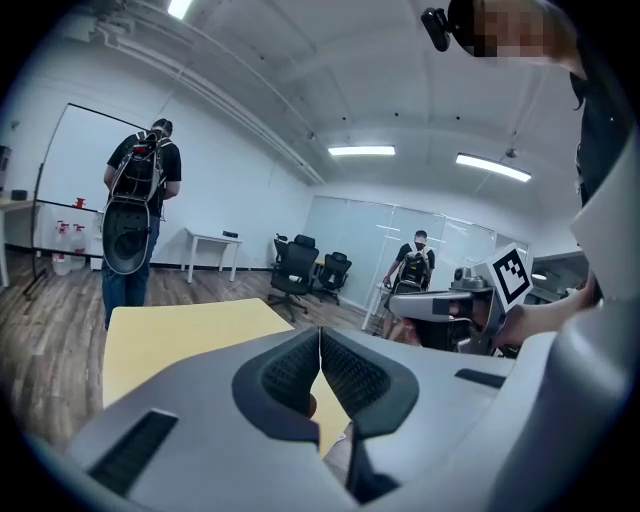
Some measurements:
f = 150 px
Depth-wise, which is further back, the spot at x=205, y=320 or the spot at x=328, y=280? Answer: The spot at x=328, y=280.
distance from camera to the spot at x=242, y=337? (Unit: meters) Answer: Approximately 0.45m.
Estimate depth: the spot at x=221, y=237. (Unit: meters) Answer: Approximately 2.38m.
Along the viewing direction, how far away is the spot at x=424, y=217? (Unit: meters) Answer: Approximately 3.08m.
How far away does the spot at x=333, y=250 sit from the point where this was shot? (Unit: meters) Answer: Approximately 4.13m.
